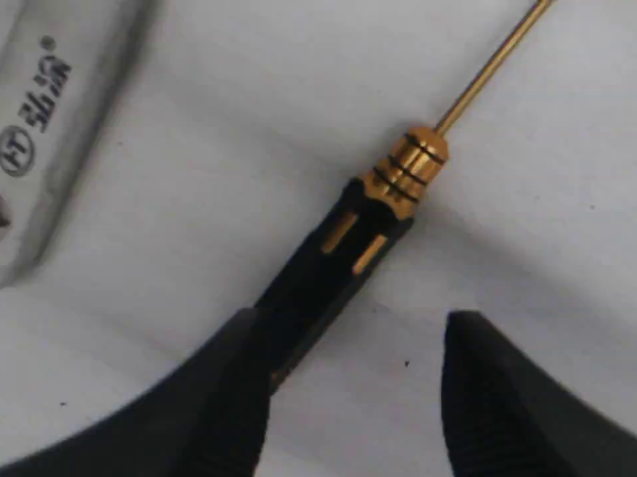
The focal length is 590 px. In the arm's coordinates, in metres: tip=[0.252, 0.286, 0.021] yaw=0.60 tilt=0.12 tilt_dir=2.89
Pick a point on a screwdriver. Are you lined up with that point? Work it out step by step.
Screwdriver: pixel (352, 244)
Going straight down, the gripper lands at: (366, 286)
Gap right in the image ~ -0.003 m
Gap up in the image ~ 0.014 m
Image right, in the arm's axes = (cos(yaw), sin(yaw)) = (cos(0.60), sin(0.60)) = (0.825, 0.565)
Image up, in the arm's axes = (-sin(yaw), cos(yaw)) = (-0.565, 0.825)
Move = gap right * image right + gap up * image up = -0.003 * (0.825, 0.565) + 0.014 * (-0.565, 0.825) = (-0.010, 0.010) m
Target = tip + move = (0.252, 0.286) + (-0.010, 0.010) = (0.242, 0.296) m
Length of the move = sqrt((-0.010)**2 + 0.010**2) = 0.014 m
Lined up (within 0.02 m)? 0.014 < 0.02, so yes
